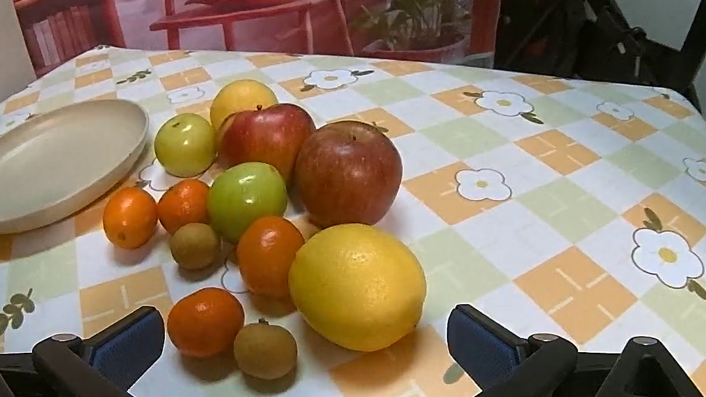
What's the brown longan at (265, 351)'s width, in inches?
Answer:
1.1
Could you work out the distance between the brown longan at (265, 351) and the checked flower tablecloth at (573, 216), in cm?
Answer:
21.3
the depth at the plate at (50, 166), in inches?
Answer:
14.6
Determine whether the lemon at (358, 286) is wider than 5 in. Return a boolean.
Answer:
false
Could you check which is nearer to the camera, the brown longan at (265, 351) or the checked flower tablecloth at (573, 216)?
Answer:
brown longan
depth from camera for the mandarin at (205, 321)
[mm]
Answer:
196
